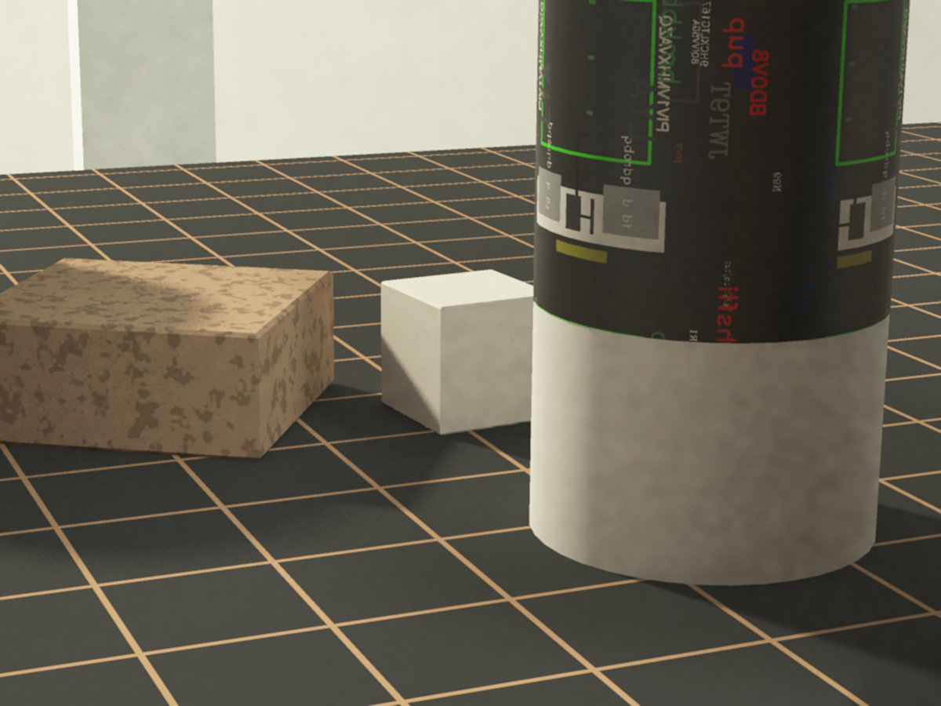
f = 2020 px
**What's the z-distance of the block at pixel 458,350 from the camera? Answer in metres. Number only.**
0.398

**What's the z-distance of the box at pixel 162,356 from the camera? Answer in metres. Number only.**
0.382

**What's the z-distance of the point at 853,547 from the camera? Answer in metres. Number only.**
0.333

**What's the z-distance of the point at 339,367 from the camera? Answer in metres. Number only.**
0.451

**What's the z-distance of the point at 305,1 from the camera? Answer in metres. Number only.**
3.153

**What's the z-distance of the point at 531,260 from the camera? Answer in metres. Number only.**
0.565

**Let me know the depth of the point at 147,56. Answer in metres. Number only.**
1.566

